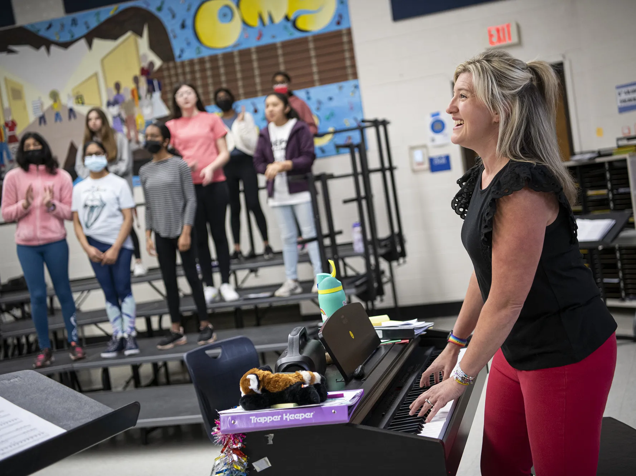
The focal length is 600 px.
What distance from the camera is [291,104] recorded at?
214 inches

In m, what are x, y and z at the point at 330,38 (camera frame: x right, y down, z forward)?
(0.12, -1.89, 5.71)

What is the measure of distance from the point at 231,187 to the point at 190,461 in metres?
2.66

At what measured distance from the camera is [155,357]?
4.07 meters

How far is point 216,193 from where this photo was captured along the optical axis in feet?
14.8

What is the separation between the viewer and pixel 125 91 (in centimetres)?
616

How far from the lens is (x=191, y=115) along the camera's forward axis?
4.62m

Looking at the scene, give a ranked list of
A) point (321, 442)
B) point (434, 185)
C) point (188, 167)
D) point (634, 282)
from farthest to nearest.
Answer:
point (434, 185)
point (634, 282)
point (188, 167)
point (321, 442)

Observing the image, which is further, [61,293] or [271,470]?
[61,293]

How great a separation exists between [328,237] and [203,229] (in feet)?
3.45

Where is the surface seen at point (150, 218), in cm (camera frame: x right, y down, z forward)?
(-113, -13, 409)

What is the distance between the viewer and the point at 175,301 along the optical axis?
4.22 meters

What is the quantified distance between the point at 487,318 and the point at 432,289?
179 inches

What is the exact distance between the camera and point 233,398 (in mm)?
2617

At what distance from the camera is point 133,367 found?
468cm

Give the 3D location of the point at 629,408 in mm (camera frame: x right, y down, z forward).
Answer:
(1651, 905, 3207)

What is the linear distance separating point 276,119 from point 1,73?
12.1 feet

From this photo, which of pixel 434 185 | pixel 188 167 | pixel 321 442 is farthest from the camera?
pixel 434 185

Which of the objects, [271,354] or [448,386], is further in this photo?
[271,354]

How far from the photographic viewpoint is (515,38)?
525 centimetres

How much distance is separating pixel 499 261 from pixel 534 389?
0.32 metres

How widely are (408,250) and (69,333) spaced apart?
3.10m

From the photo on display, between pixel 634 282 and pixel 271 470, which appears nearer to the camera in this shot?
pixel 271 470
